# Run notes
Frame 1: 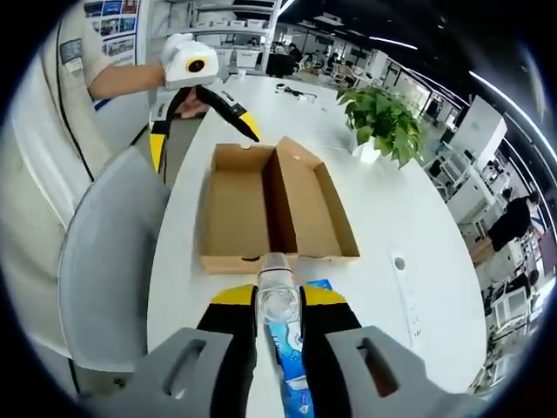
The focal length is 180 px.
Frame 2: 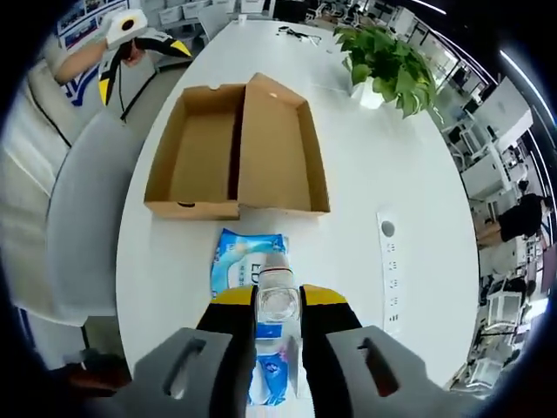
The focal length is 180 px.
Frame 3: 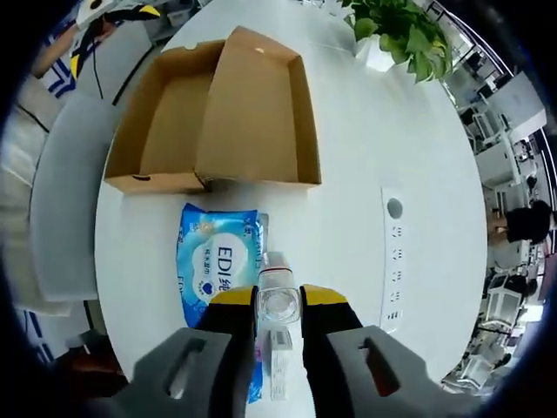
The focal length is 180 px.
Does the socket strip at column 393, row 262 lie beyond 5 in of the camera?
Yes.
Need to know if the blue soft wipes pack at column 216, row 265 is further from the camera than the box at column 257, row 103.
No.
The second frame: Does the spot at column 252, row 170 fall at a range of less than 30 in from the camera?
Yes.
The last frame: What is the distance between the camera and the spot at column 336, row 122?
12.6 in.
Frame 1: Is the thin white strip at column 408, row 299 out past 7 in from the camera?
Yes.
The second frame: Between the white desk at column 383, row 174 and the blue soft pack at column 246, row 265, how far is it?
15.6 in.
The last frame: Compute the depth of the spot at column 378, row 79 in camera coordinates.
14.8 in.
